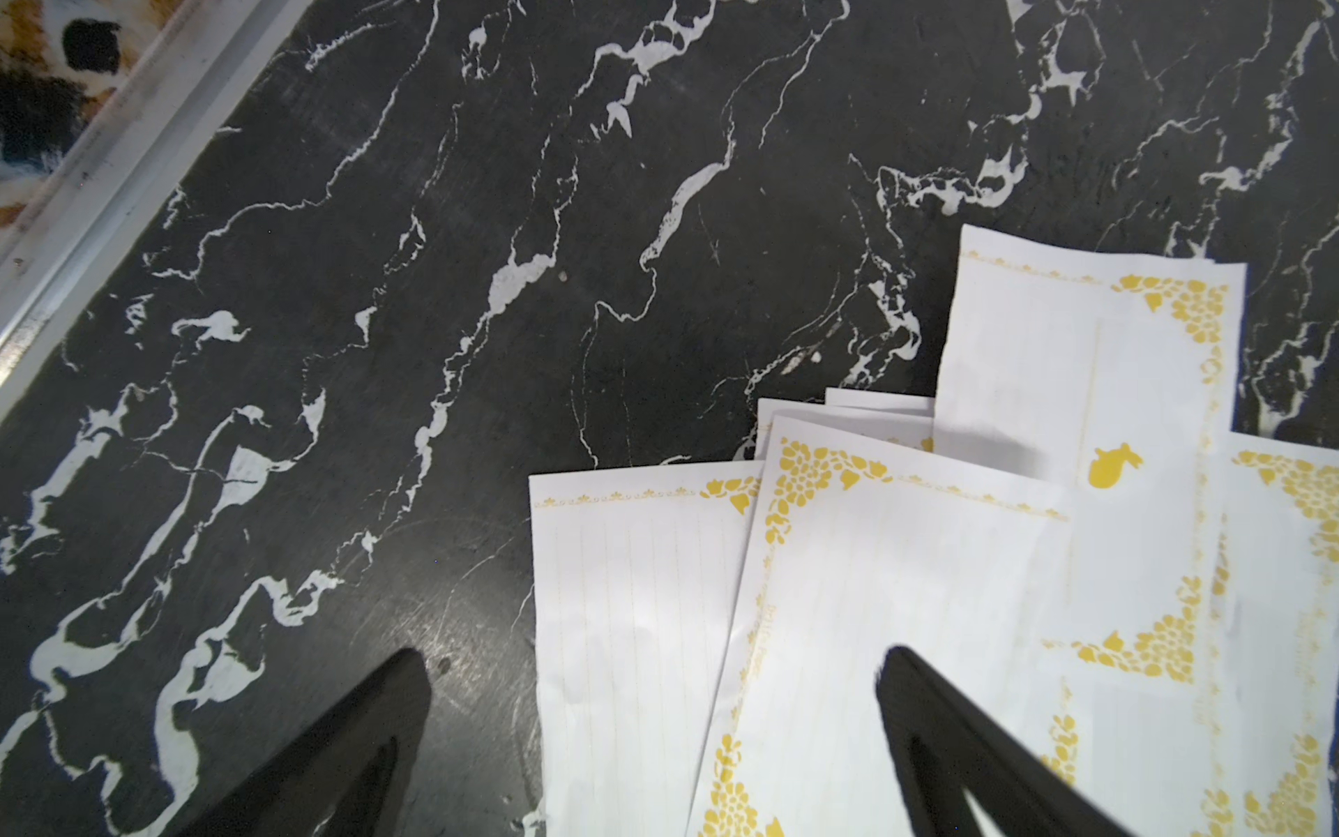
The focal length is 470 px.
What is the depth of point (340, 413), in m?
0.16
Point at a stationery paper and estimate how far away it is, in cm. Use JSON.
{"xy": [639, 533], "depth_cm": 16.5}
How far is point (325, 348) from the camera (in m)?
0.16
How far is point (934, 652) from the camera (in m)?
0.17
